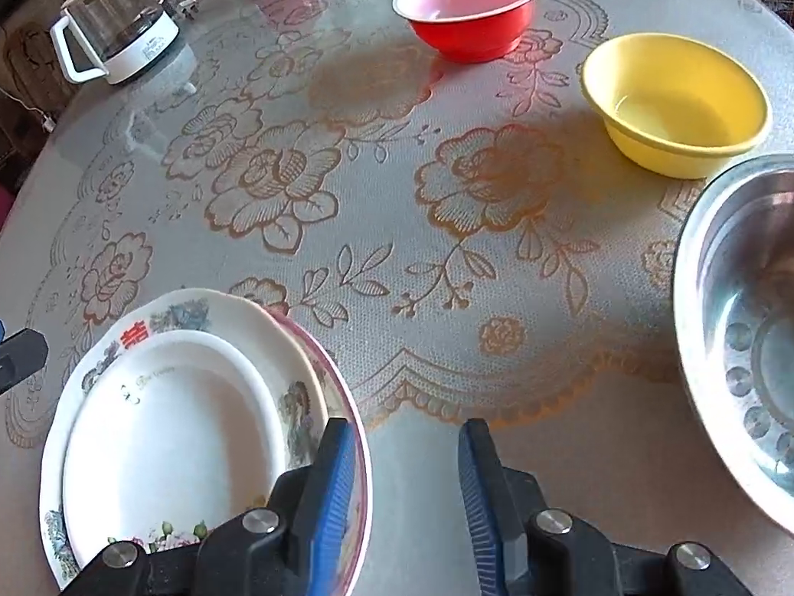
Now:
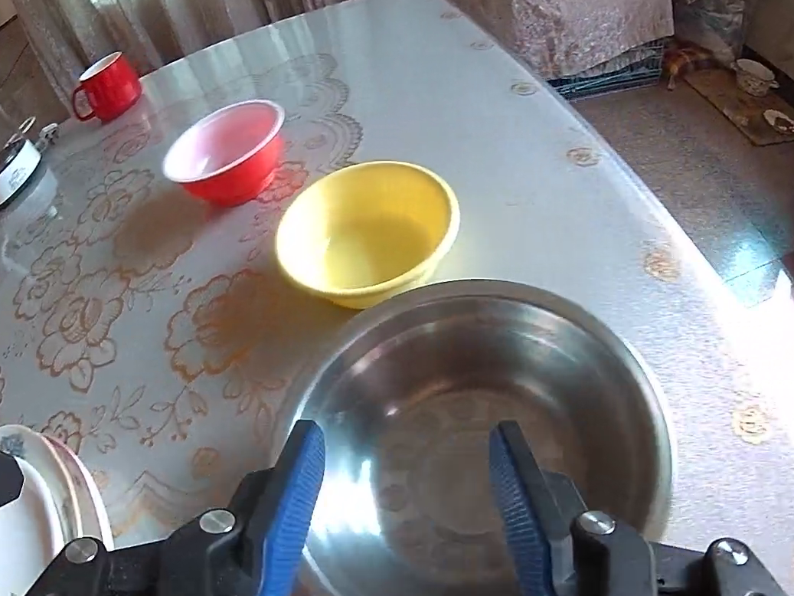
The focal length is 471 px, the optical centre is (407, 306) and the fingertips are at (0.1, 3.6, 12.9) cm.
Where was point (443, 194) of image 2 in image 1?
[748, 78]
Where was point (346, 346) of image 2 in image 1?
[726, 200]
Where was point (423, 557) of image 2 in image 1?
[770, 445]
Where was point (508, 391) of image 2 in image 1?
out of view
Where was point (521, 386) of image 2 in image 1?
out of view
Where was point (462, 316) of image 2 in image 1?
out of view
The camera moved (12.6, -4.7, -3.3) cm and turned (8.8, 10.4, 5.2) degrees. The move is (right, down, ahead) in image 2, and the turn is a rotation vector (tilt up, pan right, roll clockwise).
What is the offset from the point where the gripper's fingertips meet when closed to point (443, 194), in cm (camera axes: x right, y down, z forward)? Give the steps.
Same point in image 1: (748, 78)
Lens distortion: too large to triangulate
Estimated depth: about 28.5 cm
Right of the camera = (x - centre x) * depth / focal length = (443 - 407) * 28.5 / 471 = 2.2 cm
Down from the camera = (y - centre y) * depth / focal length = (194 - 306) * 28.5 / 471 = -6.8 cm
From the fingertips = (right, down, depth) - fingertips = (2.2, -6.8, 28.5) - (0.1, 3.6, 12.9) = (2.1, -10.4, 15.6) cm
Would the fingertips close on that exact spot? no
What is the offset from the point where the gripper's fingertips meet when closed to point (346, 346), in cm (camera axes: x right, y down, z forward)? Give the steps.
Same point in image 1: (726, 200)
Lens distortion: too large to triangulate
Estimated depth: about 22.0 cm
Right of the camera = (x - centre x) * depth / focal length = (346 - 407) * 22.0 / 471 = -2.8 cm
Down from the camera = (y - centre y) * depth / focal length = (346 - 306) * 22.0 / 471 = 1.9 cm
From the fingertips = (right, down, depth) - fingertips = (-2.8, 1.9, 22.0) - (0.1, 3.6, 12.9) = (-2.9, -1.7, 9.1) cm
Would the fingertips close on that exact spot? no
